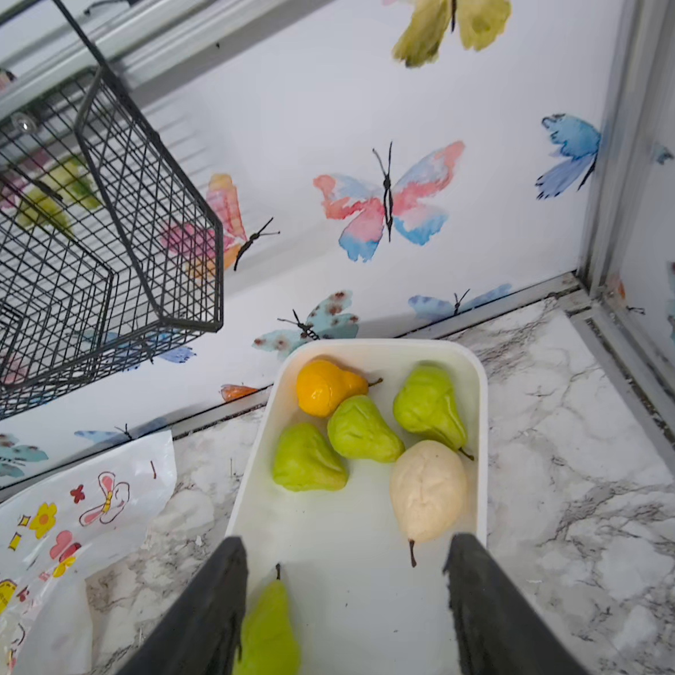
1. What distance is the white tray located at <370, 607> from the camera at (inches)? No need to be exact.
Around 15in.
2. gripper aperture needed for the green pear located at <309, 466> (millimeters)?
Around 70mm.
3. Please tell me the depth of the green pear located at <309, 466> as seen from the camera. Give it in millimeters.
Around 419mm.
